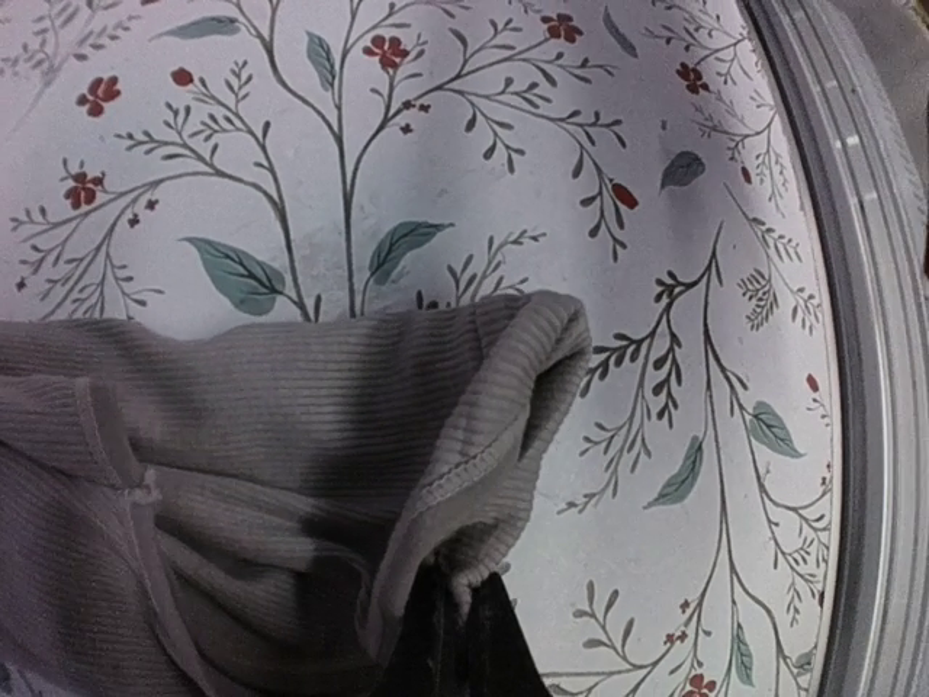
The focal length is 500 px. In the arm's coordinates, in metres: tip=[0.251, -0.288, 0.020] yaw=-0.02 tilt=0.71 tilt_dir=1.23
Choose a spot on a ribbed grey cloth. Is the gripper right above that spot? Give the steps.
Ribbed grey cloth: at (227, 504)
Going straight down, the gripper lands at: (440, 570)
Offset right in the image ≈ -0.049 m
Offset up in the image ≈ 0.017 m
Image right, in the arm's axes = (cos(yaw), sin(yaw)) = (cos(-0.02), sin(-0.02)) = (1.000, -0.020)
Image up, in the arm's axes = (-sin(yaw), cos(yaw)) = (0.020, 1.000)
Move = offset right × image right + offset up × image up = -0.049 × (1.000, -0.020) + 0.017 × (0.020, 1.000) = (-0.049, 0.018) m
New position = tip + move = (0.251, -0.288) + (-0.049, 0.018) = (0.202, -0.270) m
Length of the move = √((-0.049)² + 0.018²) = 0.052 m
Lined up (within 0.02 m)? 0.052 ≥ 0.02, so no
